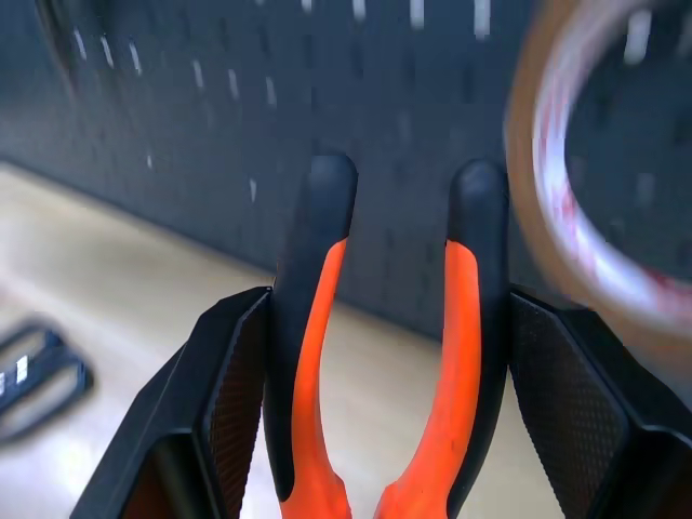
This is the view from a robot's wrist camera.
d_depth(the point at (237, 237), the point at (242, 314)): 8.8 in
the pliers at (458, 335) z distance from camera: 3.3 in
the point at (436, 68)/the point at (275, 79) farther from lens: the point at (275, 79)
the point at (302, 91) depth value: 7.8 in
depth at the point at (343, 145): 8.1 in
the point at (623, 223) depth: 6.1 in
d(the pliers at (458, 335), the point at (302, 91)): 6.1 in
